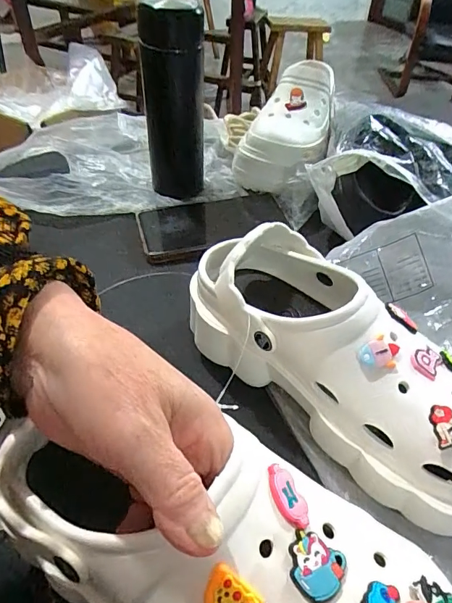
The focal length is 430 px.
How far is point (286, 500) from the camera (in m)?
0.197
